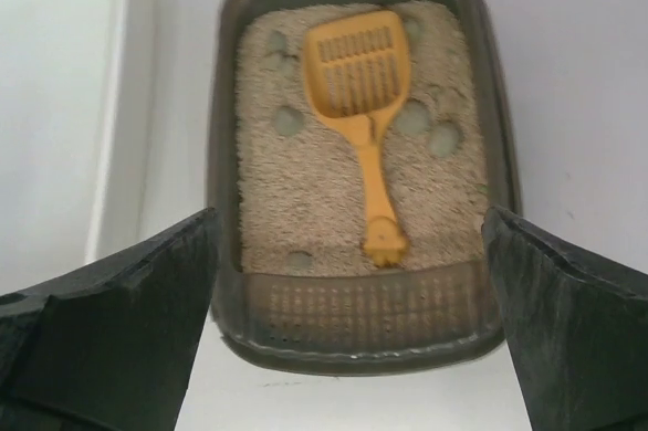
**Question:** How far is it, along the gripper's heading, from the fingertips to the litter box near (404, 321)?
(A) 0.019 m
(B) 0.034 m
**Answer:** (B)

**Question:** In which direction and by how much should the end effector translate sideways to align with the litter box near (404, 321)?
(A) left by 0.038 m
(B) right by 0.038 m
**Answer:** (B)

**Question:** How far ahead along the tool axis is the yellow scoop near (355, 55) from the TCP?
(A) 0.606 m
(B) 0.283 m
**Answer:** (B)

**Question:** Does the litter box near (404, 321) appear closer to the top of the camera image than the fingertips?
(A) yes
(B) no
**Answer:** (B)

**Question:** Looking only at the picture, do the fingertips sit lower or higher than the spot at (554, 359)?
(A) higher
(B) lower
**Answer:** (A)

